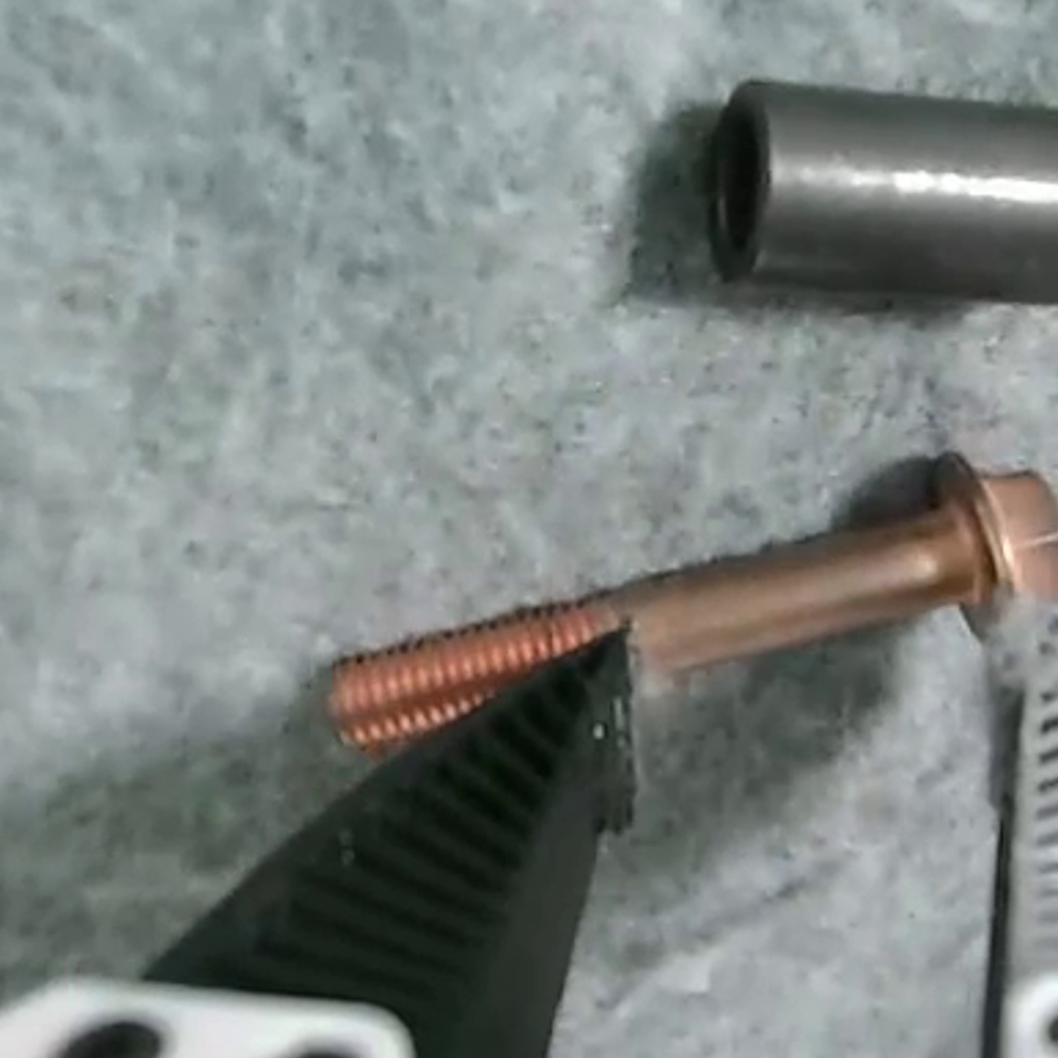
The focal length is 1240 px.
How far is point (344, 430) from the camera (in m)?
0.103
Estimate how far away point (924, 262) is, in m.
0.101
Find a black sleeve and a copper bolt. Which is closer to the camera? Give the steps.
Black sleeve: pixel (924, 193), depth: about 9.8 cm
Copper bolt: pixel (740, 594), depth: about 11.8 cm
Depths: 9.8 < 11.8
Answer: black sleeve
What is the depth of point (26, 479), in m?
0.098
